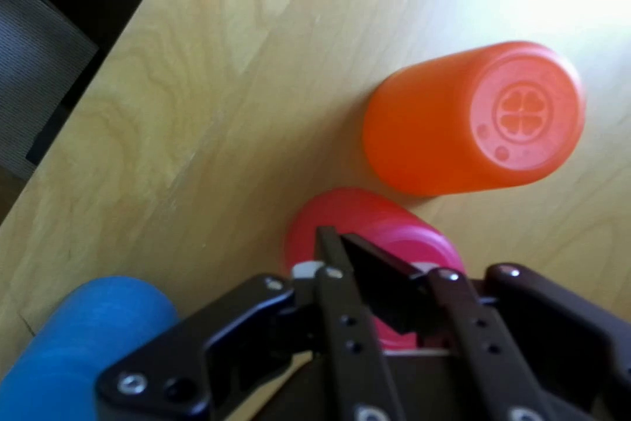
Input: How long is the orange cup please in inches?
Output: 3.9
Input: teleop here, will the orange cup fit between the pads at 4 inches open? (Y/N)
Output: Y.
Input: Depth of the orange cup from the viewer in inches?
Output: 6.4
